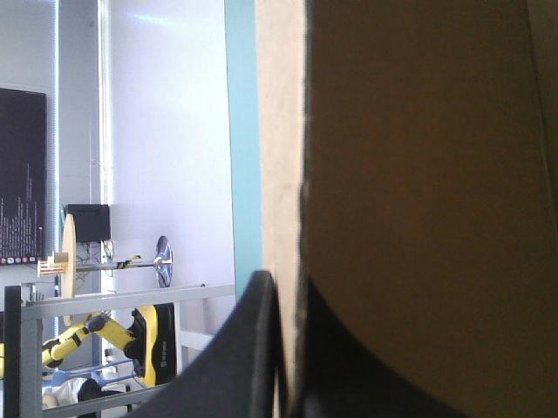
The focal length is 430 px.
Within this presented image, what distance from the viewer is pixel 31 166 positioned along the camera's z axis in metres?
3.746

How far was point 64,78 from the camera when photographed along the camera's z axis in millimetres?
3997

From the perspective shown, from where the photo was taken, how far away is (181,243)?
9.262 ft

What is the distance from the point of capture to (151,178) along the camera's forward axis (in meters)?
3.366

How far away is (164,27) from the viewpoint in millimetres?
3240

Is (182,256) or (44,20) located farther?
(44,20)

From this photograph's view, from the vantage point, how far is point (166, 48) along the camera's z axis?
125.68 inches

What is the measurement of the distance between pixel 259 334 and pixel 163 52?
342.7cm

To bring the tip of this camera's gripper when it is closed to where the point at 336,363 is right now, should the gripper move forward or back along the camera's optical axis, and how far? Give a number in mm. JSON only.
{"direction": "back", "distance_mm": 48}

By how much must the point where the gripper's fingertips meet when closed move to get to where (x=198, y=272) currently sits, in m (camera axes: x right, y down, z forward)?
(-0.466, 0.481, 2.485)

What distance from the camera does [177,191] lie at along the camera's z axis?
293.4 cm

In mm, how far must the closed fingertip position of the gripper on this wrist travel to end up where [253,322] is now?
33

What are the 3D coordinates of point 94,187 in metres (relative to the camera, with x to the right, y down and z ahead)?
(-1.673, 0.001, 4.014)

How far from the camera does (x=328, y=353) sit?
0.076 metres

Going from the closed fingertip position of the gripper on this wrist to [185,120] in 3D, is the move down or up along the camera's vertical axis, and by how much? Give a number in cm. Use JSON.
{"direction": "up", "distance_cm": 47.9}

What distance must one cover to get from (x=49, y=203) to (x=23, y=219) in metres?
0.234

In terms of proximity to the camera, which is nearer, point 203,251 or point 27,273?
point 203,251

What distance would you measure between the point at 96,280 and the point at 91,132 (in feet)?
4.656

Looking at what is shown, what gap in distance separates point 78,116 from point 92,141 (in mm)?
260

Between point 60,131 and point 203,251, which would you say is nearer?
point 203,251

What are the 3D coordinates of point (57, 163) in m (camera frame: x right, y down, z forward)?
(-1.930, -0.216, 3.862)

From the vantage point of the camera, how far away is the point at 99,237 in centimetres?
381.0

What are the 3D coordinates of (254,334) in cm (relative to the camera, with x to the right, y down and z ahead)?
(-0.4, 2.8, 8.3)

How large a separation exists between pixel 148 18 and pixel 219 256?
2228mm

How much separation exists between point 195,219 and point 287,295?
2628 millimetres
